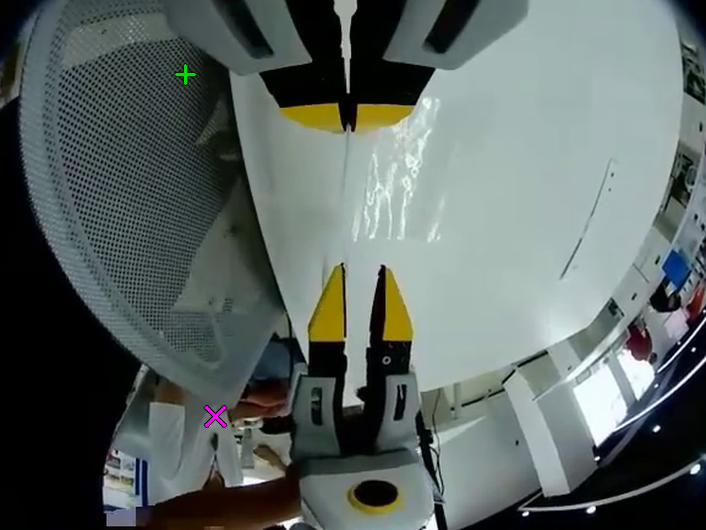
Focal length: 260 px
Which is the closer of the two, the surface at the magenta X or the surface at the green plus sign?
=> the surface at the green plus sign
